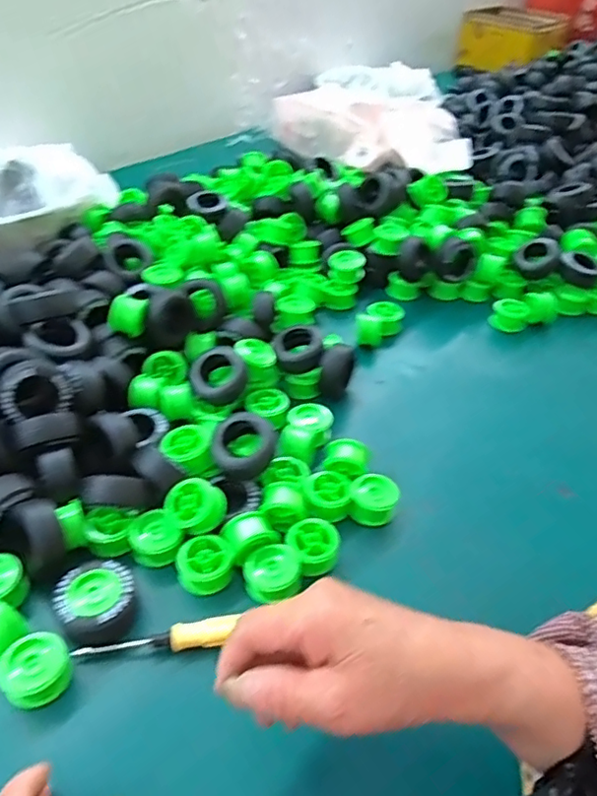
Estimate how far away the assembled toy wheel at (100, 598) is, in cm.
36.6
